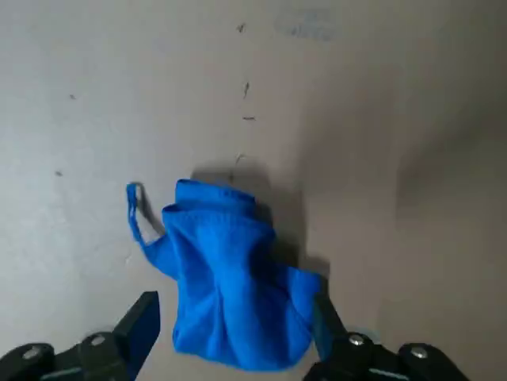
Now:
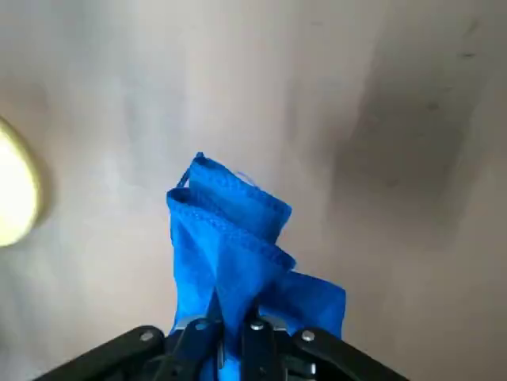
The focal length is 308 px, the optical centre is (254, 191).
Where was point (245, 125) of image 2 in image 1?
[10, 218]
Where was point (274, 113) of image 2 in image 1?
[41, 203]
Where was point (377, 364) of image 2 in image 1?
on the gripper
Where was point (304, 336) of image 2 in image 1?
on the gripper
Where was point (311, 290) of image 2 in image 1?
moved
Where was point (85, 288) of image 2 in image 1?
out of view
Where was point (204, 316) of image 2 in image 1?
on the gripper
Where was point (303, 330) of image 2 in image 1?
on the gripper
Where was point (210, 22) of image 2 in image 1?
out of view
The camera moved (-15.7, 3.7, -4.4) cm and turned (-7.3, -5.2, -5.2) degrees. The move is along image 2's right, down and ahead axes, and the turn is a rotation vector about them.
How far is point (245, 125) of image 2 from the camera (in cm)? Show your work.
In image 1: (10, 218)
Lens distortion: small
With the camera's turn undone = (10, 218) rotated by (7.3, 5.2, 5.2) degrees = (53, 159)
Disparity in x = 53 - 245 = -192 px
Pixels from centre = 53 - 254 = -201 px
Depth = (focal length · move right - pixels from centre · move ahead) / disparity = (308 · (-15.7) - (-201) · (-4.4)) / (-192) = (-4835.6 - 884.4) / (-192) = -5720 / (-192) = 29.8 cm
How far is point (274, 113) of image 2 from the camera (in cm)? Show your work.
In image 1: (41, 203)
Lens distortion: small
With the camera's turn undone = (41, 203) rotated by (7.3, 5.2, 5.2) degrees = (80, 147)
Disparity in x = 80 - 274 = -194 px
Pixels from centre = 80 - 254 = -174 px
Depth = (focal length · move right - pixels from centre · move ahead) / disparity = (308 · (-15.7) - (-174) · (-4.4)) / (-194) = (-4835.6 - 765.6) / (-194) = -5601.2 / (-194) = 28.9 cm
